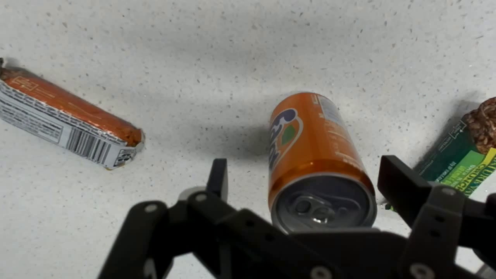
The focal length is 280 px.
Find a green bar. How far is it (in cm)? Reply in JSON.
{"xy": [451, 163], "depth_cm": 21.6}
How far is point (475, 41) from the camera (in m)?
0.20
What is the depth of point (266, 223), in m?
0.09
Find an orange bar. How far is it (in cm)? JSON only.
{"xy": [69, 120], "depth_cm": 22.2}
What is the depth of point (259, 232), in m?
0.09
